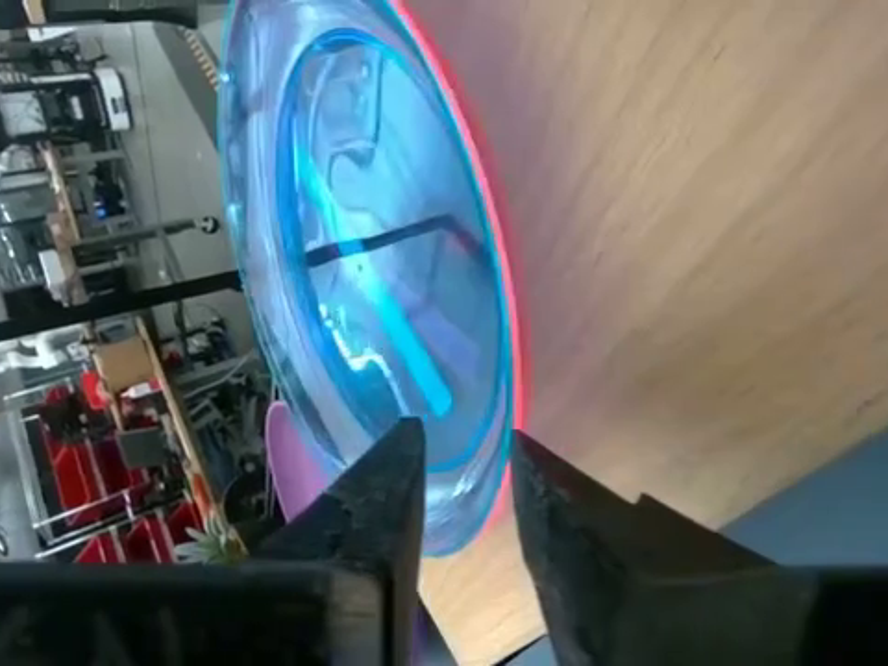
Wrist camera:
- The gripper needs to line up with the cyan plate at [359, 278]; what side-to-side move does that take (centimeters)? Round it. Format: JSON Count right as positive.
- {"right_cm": -2}
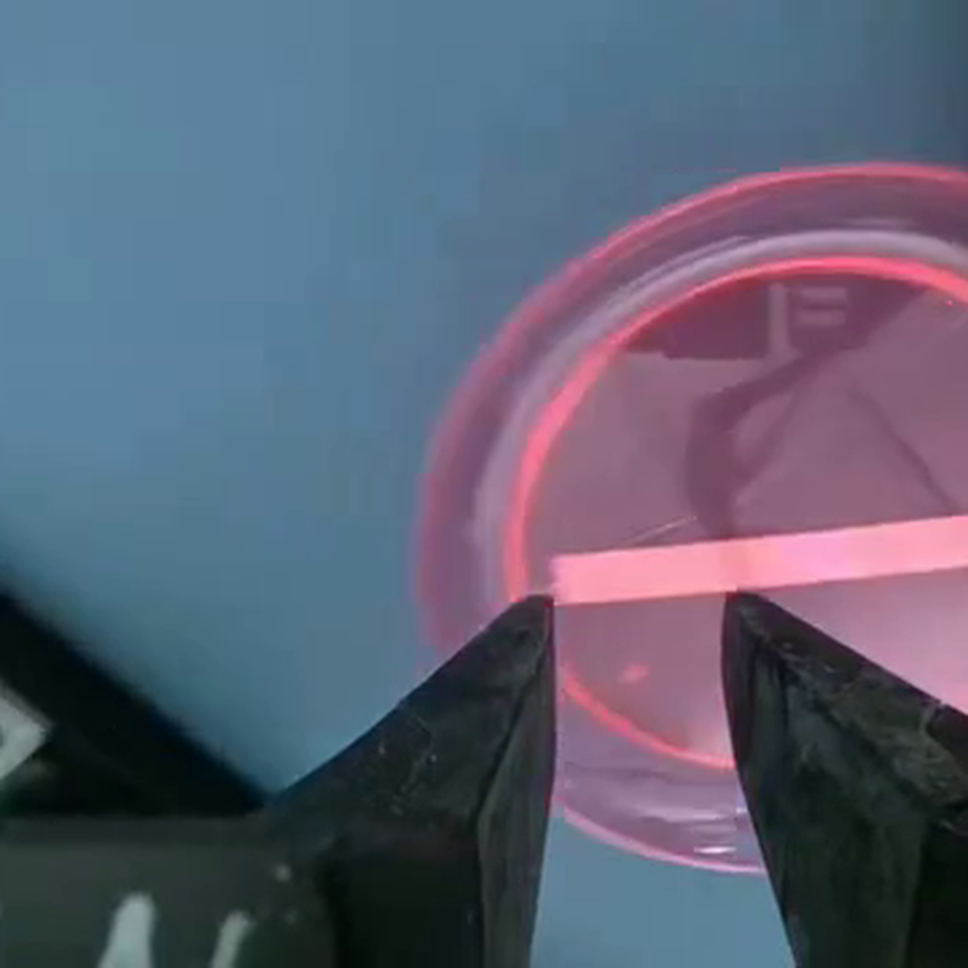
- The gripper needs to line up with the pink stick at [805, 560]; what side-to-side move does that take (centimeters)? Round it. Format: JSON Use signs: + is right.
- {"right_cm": 4}
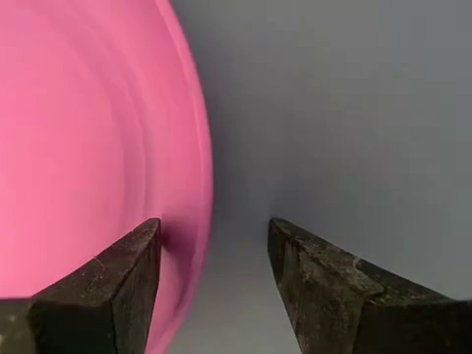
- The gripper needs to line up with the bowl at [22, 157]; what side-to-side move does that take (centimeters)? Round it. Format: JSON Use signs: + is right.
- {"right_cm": -8}
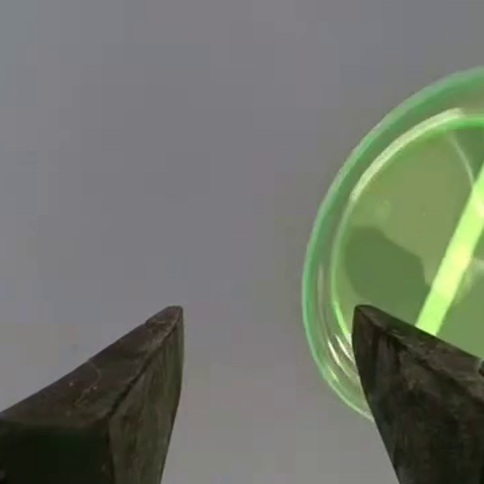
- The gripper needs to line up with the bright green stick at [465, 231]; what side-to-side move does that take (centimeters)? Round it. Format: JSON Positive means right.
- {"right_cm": 9}
